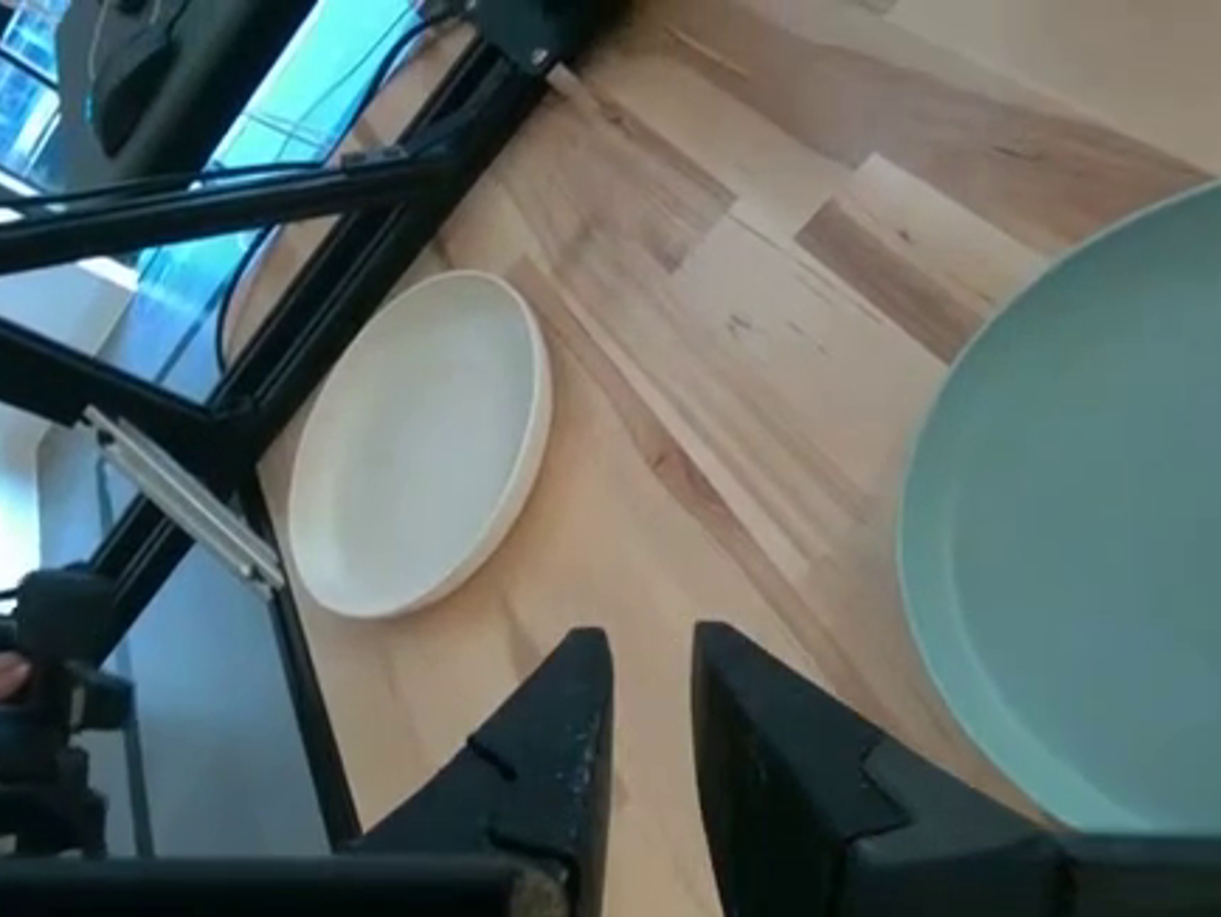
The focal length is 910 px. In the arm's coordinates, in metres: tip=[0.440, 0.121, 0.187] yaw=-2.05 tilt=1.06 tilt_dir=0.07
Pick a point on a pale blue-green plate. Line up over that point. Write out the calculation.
Pale blue-green plate: pixel (1171, 516)
Spot straight below the gripper: (1103, 833)
Offset right in the picture ≈ 0.038 m
Offset up in the picture ≈ 0.079 m
Picture right, in the arm's axes = (cos(yaw), sin(yaw)) = (cos(-2.05), sin(-2.05)) = (-0.461, -0.887)
Picture up, in the arm's axes = (-sin(yaw), cos(yaw)) = (0.887, -0.461)
Move = offset right × picture right + offset up × picture up = 0.038 × (-0.461, -0.887) + 0.079 × (0.887, -0.461) = (0.053, -0.070) m
Goal = tip + move = (0.440, 0.121) + (0.053, -0.070) = (0.493, 0.051) m
Length of the move = √(0.053² + (-0.070)²) = 0.088 m
Lined up already (within 0.02 m)? 0.088 ≥ 0.02, so no
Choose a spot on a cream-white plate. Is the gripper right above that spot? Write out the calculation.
Cream-white plate: pixel (426, 426)
Spot straight below the gripper: (1103, 833)
Offset right in the picture ≈ -0.270 m
Offset up in the picture ≈ 0.232 m
Picture right, in the arm's axes = (cos(yaw), sin(yaw)) = (cos(-2.05), sin(-2.05)) = (-0.461, -0.887)
Picture up, in the arm's axes = (-sin(yaw), cos(yaw)) = (0.887, -0.461)
Move = offset right × picture right + offset up × picture up = -0.270 × (-0.461, -0.887) + 0.232 × (0.887, -0.461) = (0.330, 0.133) m
Goal = tip + move = (0.440, 0.121) + (0.330, 0.133) = (0.770, 0.254) m
Length of the move = √(0.330² + 0.133²) = 0.356 m
Lined up (within 0.02 m)? 0.356 ≥ 0.02, so no
